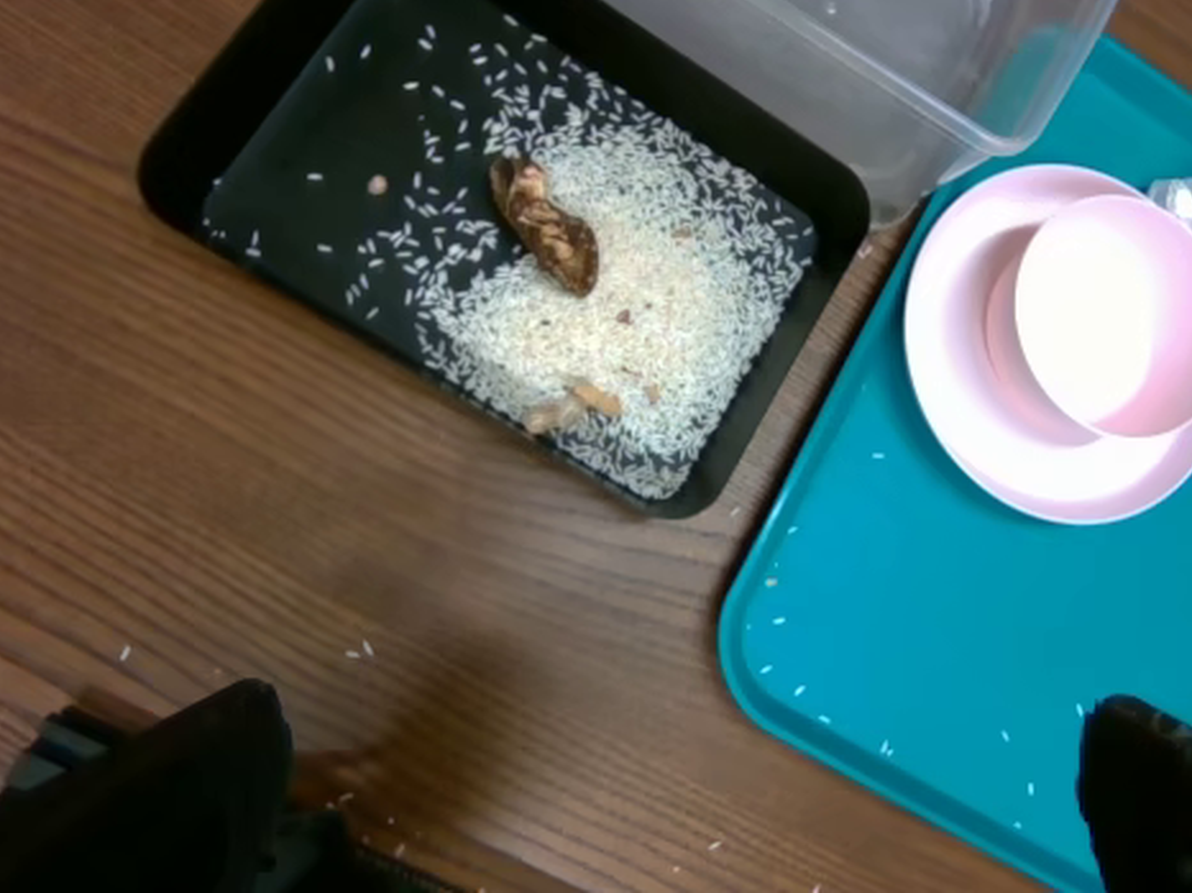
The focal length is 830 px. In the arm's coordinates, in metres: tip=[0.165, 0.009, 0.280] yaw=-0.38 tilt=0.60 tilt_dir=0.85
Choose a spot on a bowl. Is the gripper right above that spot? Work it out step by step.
Bowl: at (1121, 290)
Where the gripper would land: (539, 575)
Offset right in the image: about 0.294 m
Offset up in the image: about 0.146 m
Image right, in the arm's axes = (cos(yaw), sin(yaw)) = (cos(-0.38), sin(-0.38)) = (0.929, -0.371)
Image up, in the arm's axes = (-sin(yaw), cos(yaw)) = (0.371, 0.929)
Move = offset right * image right + offset up * image up = 0.294 * (0.929, -0.371) + 0.146 * (0.371, 0.929) = (0.327, 0.027) m
Goal = tip + move = (0.165, 0.009) + (0.327, 0.027) = (0.492, 0.036) m
Length of the move = sqrt(0.327^2 + 0.027^2) = 0.328 m
Lined up (within 0.02 m)? 0.328 >= 0.02, so no
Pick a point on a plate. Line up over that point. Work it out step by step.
Plate: at (1075, 482)
Where the gripper would land: (539, 575)
Offset right in the image: about 0.265 m
Offset up in the image: about 0.046 m
Image right, in the arm's axes = (cos(yaw), sin(yaw)) = (cos(-0.38), sin(-0.38)) = (0.929, -0.371)
Image up, in the arm's axes = (-sin(yaw), cos(yaw)) = (0.371, 0.929)
Move = offset right * image right + offset up * image up = 0.265 * (0.929, -0.371) + 0.046 * (0.371, 0.929) = (0.263, -0.056) m
Goal = tip + move = (0.165, 0.009) + (0.263, -0.056) = (0.428, -0.047) m
Length of the move = sqrt(0.263^2 + (-0.056)^2) = 0.269 m
Lined up before moving (within 0.02 m)? 0.269 >= 0.02, so no
